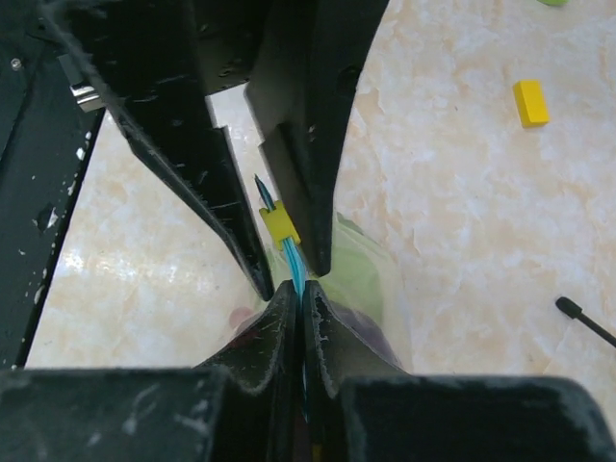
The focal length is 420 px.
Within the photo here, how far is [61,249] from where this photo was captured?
1.166 ft

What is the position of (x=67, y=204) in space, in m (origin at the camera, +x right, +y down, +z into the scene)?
(-0.208, -0.023, 0.361)

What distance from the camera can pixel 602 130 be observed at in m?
0.467

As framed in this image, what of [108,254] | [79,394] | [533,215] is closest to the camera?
[79,394]

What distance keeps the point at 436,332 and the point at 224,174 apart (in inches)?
12.91

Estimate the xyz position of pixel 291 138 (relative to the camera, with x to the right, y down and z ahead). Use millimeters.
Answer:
(-5, -28, 124)

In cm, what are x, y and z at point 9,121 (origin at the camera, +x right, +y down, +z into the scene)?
(-26.0, -9.5, 36.2)

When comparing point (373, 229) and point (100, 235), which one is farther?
point (373, 229)

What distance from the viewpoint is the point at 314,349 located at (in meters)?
0.088

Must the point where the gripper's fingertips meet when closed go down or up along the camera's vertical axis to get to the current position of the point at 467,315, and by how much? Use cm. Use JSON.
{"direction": "down", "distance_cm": 5.9}

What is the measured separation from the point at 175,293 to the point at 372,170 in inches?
8.53

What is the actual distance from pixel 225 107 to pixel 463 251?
0.272 meters

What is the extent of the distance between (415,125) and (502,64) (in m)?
0.138

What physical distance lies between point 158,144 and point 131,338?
11.65 inches

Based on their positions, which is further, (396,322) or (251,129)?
(251,129)

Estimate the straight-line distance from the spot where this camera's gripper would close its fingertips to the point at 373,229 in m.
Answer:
0.259

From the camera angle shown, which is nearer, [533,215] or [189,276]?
[189,276]

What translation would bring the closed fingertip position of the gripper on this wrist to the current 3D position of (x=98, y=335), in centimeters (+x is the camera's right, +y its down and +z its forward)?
(-17.1, 6.5, 19.4)

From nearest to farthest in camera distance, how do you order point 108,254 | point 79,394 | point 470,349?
point 79,394 → point 108,254 → point 470,349

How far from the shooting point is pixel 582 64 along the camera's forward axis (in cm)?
48.4

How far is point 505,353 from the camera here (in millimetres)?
393

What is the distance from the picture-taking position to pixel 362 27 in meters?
0.096

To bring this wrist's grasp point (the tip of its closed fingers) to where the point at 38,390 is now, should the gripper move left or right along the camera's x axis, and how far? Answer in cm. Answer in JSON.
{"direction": "left", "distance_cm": 1.9}

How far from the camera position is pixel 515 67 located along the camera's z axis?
0.467 m

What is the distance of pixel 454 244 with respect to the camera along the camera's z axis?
0.409 metres

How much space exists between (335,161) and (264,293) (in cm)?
5.5

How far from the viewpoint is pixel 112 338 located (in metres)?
0.344
